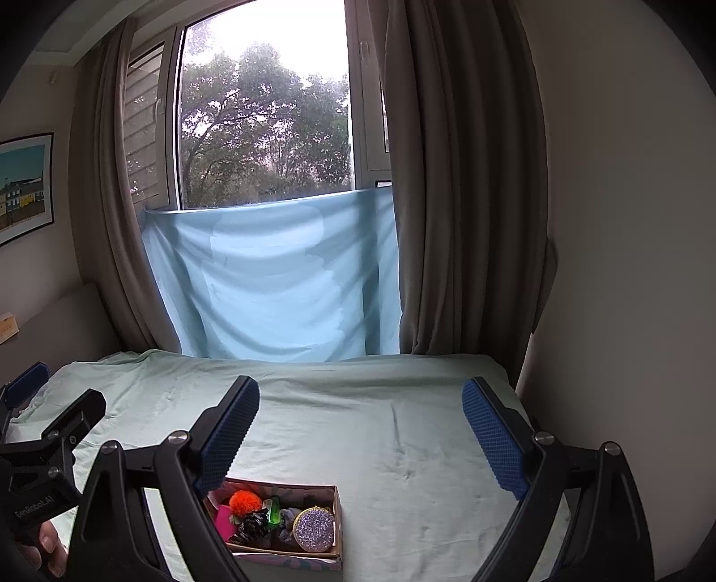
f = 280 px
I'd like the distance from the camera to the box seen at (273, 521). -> 40.7 cm, roughly.
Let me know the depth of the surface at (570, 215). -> I'd estimate 61.3 cm.
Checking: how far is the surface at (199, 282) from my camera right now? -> About 113.3 cm.
